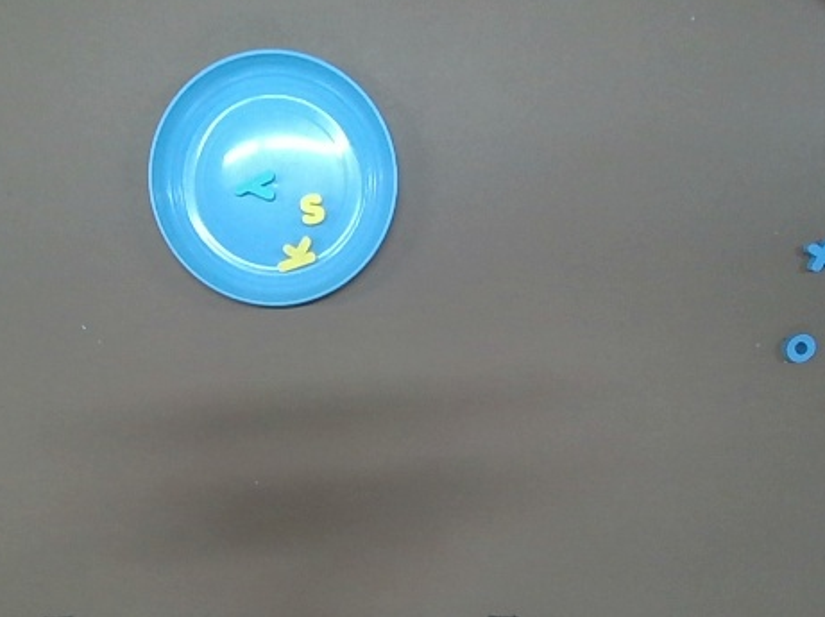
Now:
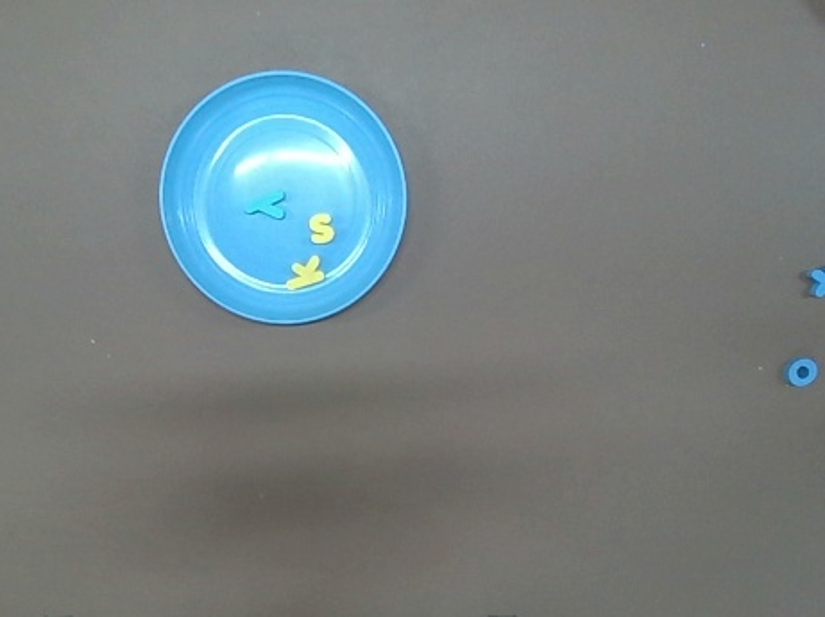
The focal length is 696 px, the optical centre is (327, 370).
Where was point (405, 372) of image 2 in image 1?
[399, 354]
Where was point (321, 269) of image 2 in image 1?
[312, 250]
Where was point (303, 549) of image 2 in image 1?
[299, 536]
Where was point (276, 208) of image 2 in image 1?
[266, 189]
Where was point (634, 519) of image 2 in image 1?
[633, 500]
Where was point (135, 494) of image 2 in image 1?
[128, 482]
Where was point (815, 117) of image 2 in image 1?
[807, 89]
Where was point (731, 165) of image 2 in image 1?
[724, 139]
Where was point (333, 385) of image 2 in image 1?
[327, 368]
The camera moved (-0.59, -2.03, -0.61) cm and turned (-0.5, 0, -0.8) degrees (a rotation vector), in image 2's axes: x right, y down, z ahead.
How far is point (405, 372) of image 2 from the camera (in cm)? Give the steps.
Same point in image 1: (399, 354)
Lens distortion: small
Corrected for the turn = (399, 354) rotated by (0.5, 0, 0.8) degrees = (399, 349)
Disparity in y = 349 - 372 = -23 px
Pixels from centre = 349 - 370 = -21 px
Depth = (focal length * move down - pixels from centre * move ahead) / disparity = (696 * (-2.03) - (-21) * (-0.61)) / (-23) = (-1412.88 - 12.81) / (-23) = -1425.69 / (-23) = 62.0 cm
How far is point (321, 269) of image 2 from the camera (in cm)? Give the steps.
Same point in image 1: (312, 250)
Lens distortion: small
Corrected for the turn = (312, 250) rotated by (0.5, 0, 0.8) degrees = (314, 244)
Disparity in y = 244 - 269 = -25 px
Pixels from centre = 244 - 370 = -126 px
Depth = (focal length * move down - pixels from centre * move ahead) / disparity = (696 * (-2.03) - (-126) * (-0.61)) / (-25) = (-1412.88 - 76.86) / (-25) = -1489.74 / (-25) = 59.6 cm
